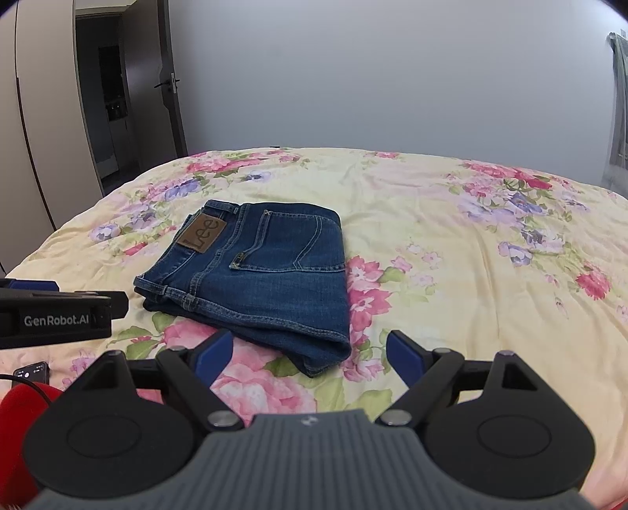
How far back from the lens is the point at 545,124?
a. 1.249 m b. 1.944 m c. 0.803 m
a
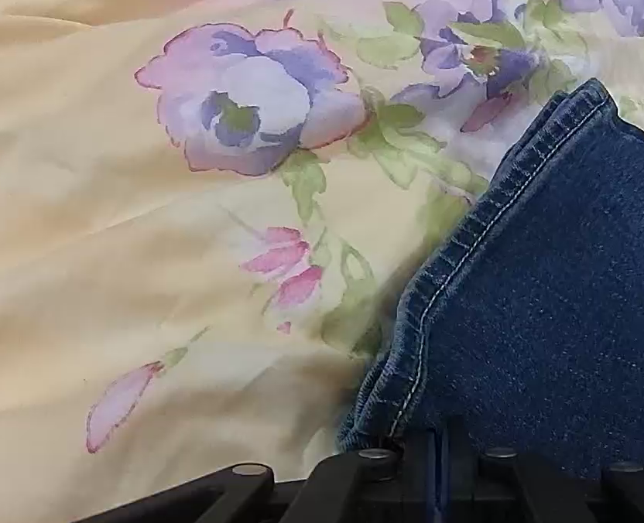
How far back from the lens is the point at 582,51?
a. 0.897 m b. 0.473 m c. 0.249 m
c
